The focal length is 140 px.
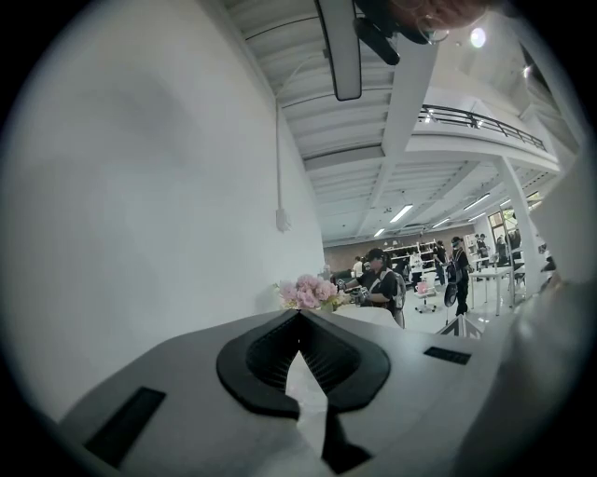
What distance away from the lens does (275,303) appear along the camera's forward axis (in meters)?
0.51

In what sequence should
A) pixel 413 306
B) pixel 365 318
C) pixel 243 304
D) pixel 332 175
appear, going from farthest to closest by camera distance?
pixel 413 306, pixel 332 175, pixel 365 318, pixel 243 304

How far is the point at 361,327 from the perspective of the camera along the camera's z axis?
6.7cm

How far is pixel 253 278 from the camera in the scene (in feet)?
1.33

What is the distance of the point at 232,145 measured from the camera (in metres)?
0.38

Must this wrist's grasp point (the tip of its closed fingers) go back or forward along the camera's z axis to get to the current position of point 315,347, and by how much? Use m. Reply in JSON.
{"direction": "back", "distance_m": 0.035}

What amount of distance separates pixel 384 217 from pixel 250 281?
14.403ft

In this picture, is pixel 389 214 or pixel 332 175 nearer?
pixel 332 175

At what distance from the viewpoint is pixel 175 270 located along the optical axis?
0.19 m

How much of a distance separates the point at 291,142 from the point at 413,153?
165.2 centimetres

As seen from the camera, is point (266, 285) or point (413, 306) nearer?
point (266, 285)

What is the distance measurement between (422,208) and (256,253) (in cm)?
509.0

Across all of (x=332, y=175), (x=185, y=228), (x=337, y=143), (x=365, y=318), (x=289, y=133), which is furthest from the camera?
(x=332, y=175)

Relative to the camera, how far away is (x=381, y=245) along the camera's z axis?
14.262 feet

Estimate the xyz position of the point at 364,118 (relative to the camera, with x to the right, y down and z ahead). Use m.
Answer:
(0.758, -1.398, 1.262)

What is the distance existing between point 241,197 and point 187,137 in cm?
21.7

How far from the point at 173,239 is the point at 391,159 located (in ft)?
7.73

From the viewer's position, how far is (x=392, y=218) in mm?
3789

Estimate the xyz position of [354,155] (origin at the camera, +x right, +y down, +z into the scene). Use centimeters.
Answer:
(77.7, -116.5, 172.6)

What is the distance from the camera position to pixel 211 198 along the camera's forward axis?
11.31 inches

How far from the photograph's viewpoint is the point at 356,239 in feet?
15.01

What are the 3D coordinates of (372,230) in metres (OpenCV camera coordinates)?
(2.406, -0.253, 4.310)

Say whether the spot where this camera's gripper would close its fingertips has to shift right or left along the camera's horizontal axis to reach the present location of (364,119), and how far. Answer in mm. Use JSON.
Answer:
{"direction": "right", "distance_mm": 754}

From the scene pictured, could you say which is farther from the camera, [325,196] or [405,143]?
[325,196]

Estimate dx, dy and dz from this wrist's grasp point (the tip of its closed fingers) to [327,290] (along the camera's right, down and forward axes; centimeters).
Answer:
(7.1, 9.0, 26.0)

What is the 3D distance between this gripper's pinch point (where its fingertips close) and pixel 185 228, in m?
0.25

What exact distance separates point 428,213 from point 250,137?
18.533 ft
